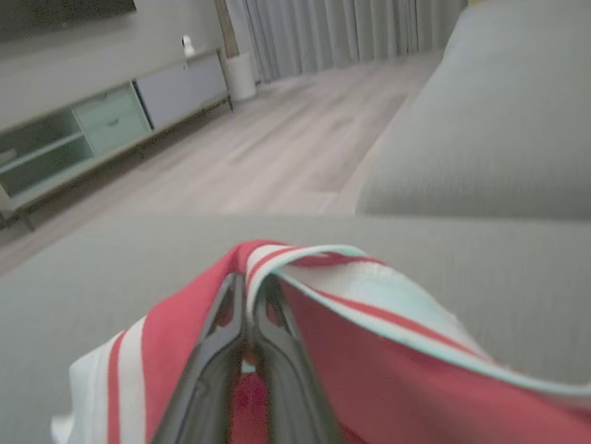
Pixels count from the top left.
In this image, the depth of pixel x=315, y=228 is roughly 0.35 m.
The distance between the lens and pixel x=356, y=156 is 1.50 m.
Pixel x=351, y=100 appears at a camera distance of 2.31 m.
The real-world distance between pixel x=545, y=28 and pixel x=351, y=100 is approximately 1.42 m.
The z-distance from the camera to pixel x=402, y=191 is 0.49 m.
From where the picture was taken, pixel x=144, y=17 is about 2.56 m away.
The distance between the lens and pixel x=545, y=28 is 0.94 m.
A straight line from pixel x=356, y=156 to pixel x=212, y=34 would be 2.39 m long.
